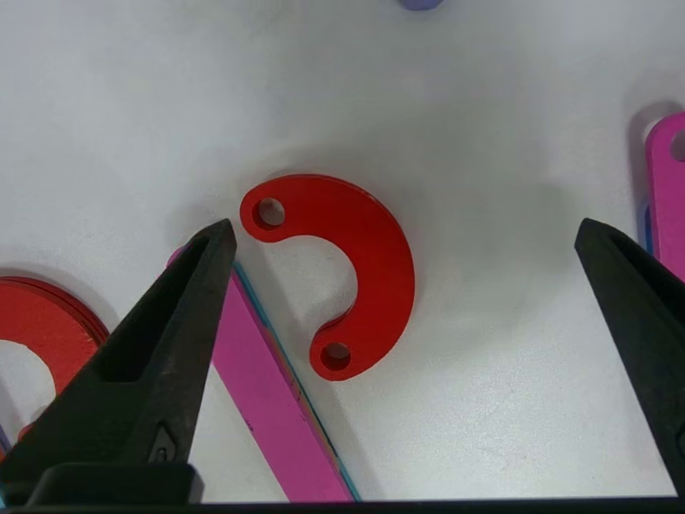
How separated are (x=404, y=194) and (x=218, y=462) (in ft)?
0.39

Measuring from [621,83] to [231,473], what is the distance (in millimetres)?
186

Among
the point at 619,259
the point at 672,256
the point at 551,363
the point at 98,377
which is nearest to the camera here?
the point at 98,377

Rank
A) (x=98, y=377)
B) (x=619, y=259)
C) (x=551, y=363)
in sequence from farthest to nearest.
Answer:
(x=551, y=363)
(x=619, y=259)
(x=98, y=377)

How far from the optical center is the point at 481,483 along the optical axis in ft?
0.54

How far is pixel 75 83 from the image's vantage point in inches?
5.78

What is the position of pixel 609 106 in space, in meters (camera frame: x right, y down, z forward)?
(0.080, -0.045, 0.132)

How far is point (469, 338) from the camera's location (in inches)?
6.02

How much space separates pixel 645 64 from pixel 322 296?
0.398ft

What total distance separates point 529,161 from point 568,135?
1.4 centimetres

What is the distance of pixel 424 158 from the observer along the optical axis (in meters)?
0.14

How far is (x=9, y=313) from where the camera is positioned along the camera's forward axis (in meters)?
0.16

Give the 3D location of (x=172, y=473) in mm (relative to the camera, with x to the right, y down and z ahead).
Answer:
(-23, 29, 63)

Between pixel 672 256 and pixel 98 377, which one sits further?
pixel 672 256

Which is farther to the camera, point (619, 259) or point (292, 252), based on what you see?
point (292, 252)

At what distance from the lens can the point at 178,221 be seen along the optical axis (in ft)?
0.50

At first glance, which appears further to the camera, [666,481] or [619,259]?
[666,481]

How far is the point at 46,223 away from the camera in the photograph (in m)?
0.16

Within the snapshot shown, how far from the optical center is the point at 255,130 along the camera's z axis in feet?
0.47

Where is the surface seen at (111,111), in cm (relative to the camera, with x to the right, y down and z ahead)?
(-7.2, -4.5, 14.7)

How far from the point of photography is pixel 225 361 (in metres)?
0.15

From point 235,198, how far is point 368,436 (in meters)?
0.10

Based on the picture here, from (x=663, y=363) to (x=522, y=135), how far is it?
79 mm
